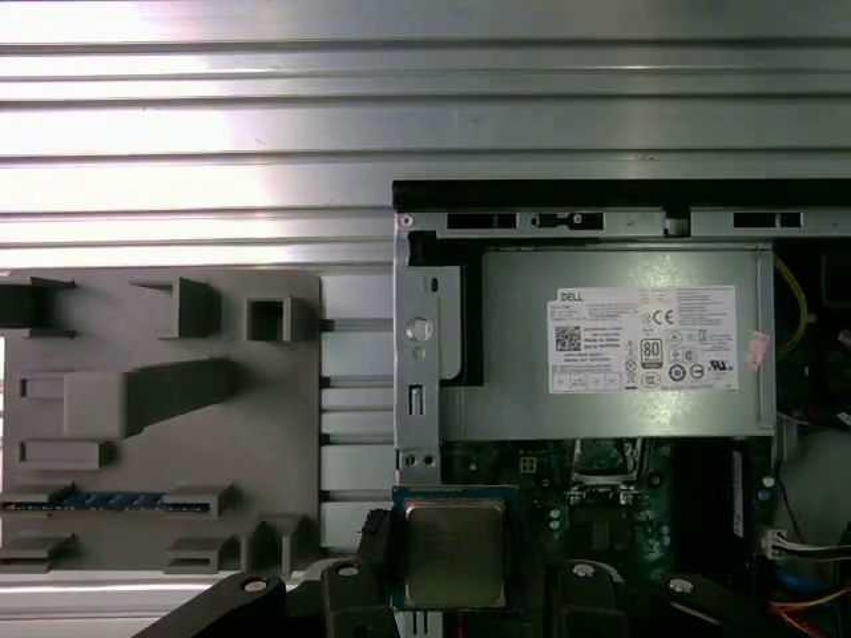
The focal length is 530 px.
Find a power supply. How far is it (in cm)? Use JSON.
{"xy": [612, 339], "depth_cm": 21.3}
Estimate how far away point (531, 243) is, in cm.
21.1
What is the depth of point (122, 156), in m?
0.37
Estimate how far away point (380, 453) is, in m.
0.37
